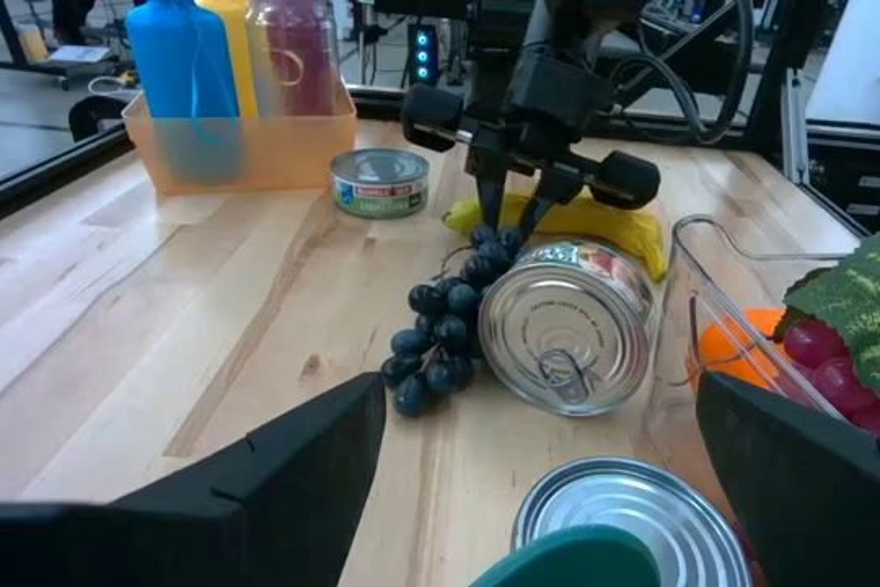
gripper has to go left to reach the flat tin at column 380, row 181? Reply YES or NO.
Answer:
YES.
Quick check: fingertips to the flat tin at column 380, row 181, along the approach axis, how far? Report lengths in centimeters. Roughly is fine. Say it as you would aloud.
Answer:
Thirty-five centimetres.
